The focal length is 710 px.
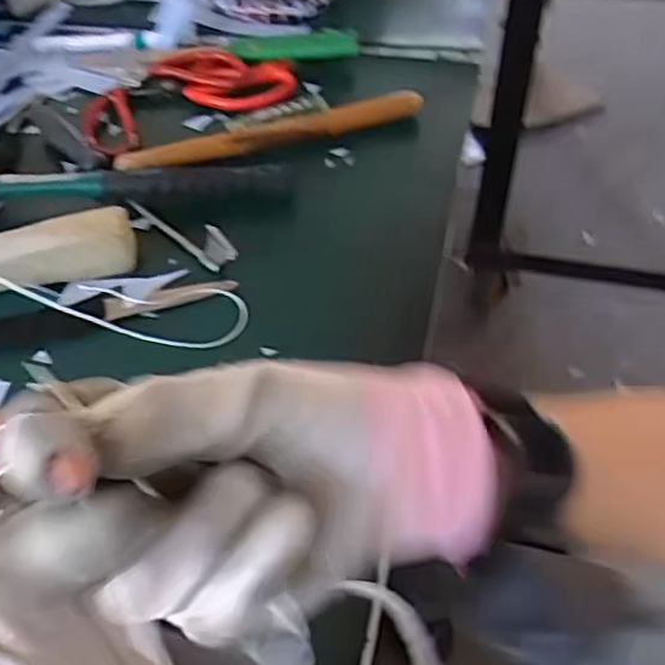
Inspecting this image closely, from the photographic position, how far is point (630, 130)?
1.786m

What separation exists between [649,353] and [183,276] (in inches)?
42.90

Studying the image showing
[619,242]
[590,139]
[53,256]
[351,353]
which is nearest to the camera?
[53,256]

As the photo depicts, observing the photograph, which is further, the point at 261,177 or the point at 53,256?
the point at 261,177

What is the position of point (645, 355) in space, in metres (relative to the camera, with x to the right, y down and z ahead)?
(0.567, 0.041, 1.329)

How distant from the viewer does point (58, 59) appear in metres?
0.645

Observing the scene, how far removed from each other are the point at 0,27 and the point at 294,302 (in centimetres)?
40.3

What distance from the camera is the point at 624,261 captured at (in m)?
1.552

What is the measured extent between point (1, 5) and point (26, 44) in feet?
0.269

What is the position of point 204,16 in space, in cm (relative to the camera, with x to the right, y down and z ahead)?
(-12.6, -31.0, 68.3)

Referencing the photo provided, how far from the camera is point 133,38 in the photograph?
0.648 meters

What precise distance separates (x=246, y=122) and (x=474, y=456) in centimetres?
40.1

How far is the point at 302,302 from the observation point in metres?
0.699

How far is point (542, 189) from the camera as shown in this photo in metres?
1.565

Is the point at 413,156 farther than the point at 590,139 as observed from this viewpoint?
No

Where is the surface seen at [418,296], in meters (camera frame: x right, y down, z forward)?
(0.085, -0.036, 0.710)

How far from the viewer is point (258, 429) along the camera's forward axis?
18.7cm

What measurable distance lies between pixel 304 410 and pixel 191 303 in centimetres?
28.5

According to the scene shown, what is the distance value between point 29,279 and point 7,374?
0.221ft

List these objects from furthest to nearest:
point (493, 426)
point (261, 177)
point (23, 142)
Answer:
point (23, 142) > point (261, 177) > point (493, 426)

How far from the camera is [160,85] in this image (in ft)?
1.983

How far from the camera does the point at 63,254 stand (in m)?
0.455
